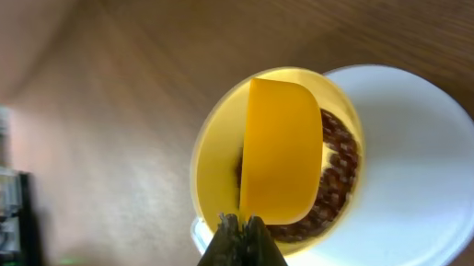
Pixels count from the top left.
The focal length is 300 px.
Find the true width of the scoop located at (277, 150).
Around 3.1 cm, I'd say.
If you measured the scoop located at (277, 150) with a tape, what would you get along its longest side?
It comes to about 5.8 cm.
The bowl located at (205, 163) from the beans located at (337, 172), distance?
Roughly 8.8 cm in a straight line.
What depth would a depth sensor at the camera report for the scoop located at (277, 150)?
Around 11.0 cm.
